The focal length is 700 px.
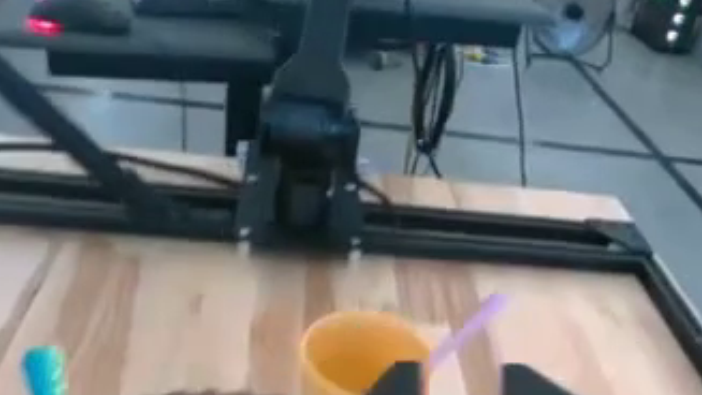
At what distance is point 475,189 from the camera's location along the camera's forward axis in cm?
84.6

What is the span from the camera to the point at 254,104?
101.0cm

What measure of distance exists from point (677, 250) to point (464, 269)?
2.358 meters

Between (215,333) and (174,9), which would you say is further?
(174,9)

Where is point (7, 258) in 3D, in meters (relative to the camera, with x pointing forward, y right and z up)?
(0.629, -0.302, -0.056)

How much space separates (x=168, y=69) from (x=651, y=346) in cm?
70.2

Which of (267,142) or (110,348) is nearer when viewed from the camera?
(110,348)

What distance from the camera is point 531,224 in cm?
77.0

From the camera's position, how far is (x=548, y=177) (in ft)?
10.302

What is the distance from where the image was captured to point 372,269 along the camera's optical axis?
2.246 feet

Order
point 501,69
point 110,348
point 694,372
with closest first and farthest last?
point 110,348
point 694,372
point 501,69

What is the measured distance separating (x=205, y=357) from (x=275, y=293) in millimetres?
104

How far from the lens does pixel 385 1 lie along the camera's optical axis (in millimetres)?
1046

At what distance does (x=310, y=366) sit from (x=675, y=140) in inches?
149.33

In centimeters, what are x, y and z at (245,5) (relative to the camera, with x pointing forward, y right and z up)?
(108.6, -15.5, 28.4)

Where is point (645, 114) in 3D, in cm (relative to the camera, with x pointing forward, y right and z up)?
(401.5, 172.5, 48.1)

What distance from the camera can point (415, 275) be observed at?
0.682 m

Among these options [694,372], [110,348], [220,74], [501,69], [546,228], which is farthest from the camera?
[501,69]

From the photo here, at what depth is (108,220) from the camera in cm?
68.1

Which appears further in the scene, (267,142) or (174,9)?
(174,9)

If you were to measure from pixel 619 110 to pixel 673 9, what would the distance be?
155.4 cm

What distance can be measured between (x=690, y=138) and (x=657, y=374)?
359.3cm

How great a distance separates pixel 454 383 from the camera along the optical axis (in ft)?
1.819
